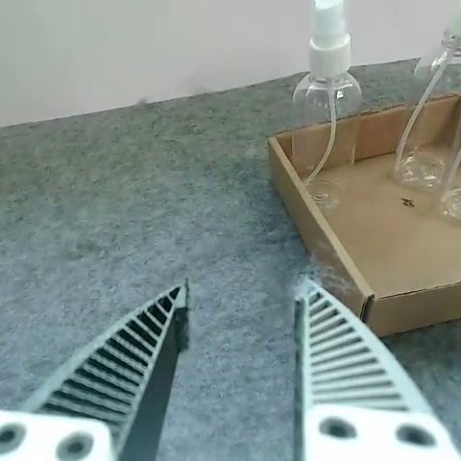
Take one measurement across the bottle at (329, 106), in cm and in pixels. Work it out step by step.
Actual size ~ 4.1 cm
Edges: (293, 106), (360, 107)
Size in pixels = sqrt((360 - 293)**2 + (107 - 106)**2) = 67 px
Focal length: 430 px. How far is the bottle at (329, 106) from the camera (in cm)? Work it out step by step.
Depth = focal length * actual size / size in pixels = 430 * 4.1 / 67 = 26.3 cm
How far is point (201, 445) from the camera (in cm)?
21.3
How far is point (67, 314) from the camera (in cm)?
27.9
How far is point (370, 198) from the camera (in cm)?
31.5
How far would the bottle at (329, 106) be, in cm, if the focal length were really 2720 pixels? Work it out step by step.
Depth = focal length * actual size / size in pixels = 2720 * 4.1 / 67 = 166.4 cm
